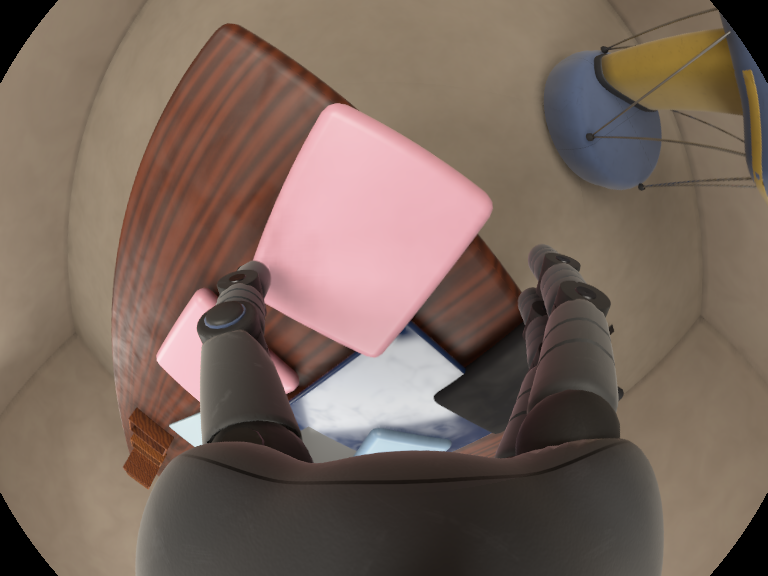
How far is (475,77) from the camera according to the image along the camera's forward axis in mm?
655

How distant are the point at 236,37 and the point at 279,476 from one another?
0.847ft

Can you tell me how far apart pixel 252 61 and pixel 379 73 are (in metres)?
0.779

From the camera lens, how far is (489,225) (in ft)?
2.964

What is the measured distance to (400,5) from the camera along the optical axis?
529 millimetres

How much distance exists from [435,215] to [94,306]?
271.1 centimetres

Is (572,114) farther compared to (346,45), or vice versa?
(346,45)

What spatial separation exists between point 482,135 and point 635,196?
84.3 centimetres

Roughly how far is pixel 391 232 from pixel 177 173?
0.196 m

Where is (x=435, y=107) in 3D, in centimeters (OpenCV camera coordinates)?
(17.2, -60.3, 72.1)

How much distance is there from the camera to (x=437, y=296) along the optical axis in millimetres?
209

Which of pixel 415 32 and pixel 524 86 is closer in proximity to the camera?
pixel 415 32

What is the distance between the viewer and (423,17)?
55.1 cm

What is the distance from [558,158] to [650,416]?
2.063 metres

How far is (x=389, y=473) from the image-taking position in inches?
1.12

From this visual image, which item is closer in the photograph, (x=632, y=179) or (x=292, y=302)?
(x=292, y=302)

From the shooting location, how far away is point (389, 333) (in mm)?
198

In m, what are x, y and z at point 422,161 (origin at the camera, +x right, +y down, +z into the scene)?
(0.023, -0.075, 0.141)

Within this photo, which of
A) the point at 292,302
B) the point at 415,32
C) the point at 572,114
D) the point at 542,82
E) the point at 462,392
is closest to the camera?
the point at 292,302

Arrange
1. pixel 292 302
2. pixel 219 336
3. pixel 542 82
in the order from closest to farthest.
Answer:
pixel 219 336
pixel 292 302
pixel 542 82

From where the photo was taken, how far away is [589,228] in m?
0.869

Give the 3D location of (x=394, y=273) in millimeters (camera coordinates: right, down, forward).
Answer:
(7, -10, 175)

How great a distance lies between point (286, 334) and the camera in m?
0.234
